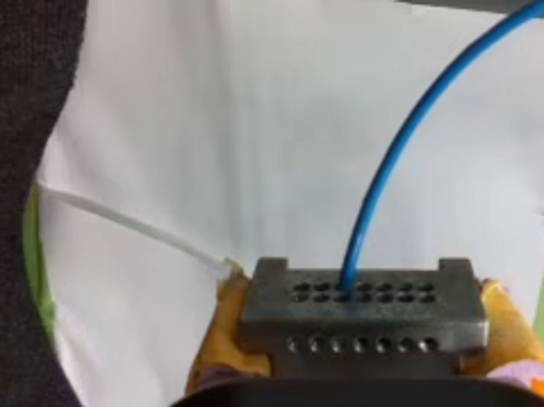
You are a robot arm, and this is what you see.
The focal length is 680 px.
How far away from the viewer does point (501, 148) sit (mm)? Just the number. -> 311
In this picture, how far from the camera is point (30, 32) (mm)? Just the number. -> 418
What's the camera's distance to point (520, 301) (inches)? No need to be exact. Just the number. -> 13
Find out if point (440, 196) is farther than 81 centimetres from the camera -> no
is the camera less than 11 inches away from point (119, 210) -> no
